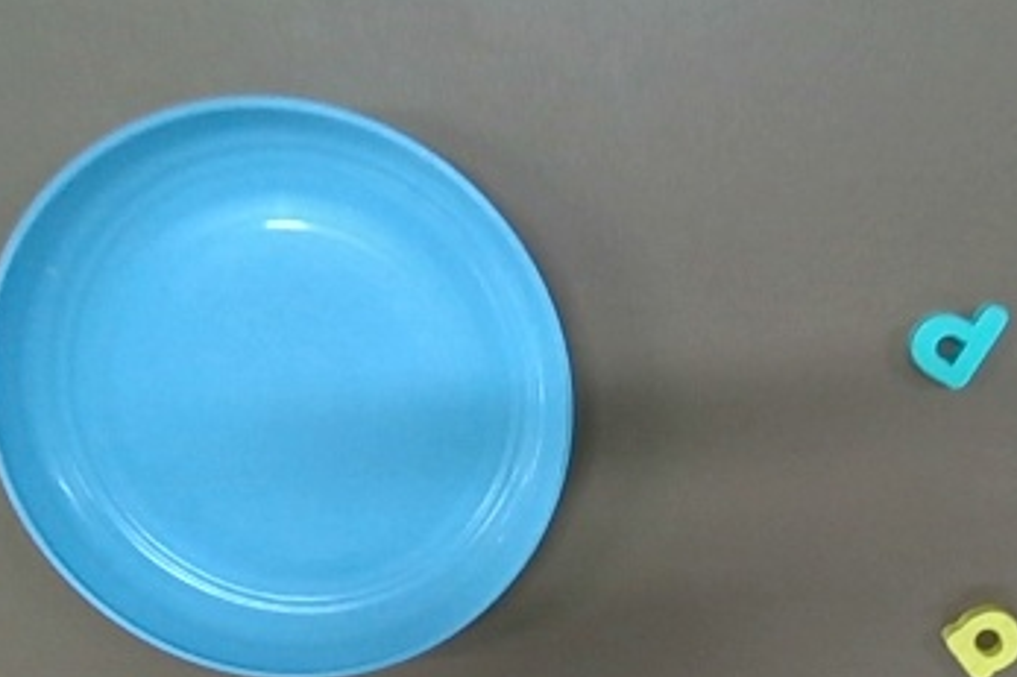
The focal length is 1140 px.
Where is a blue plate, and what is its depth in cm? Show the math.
Pixel: (276, 385)
Opposite edges: (60, 173), (489, 602)
Apparent span = sqrt((489 - 60)^2 + (602 - 173)^2) = 607 px
Real span ≈ 19.7 cm
Depth = focal length * real span / apparent span = 1140 * 19.7 / 607 = 37.0 cm
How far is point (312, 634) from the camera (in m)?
0.41
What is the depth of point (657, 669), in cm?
42.6
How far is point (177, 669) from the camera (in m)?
0.43
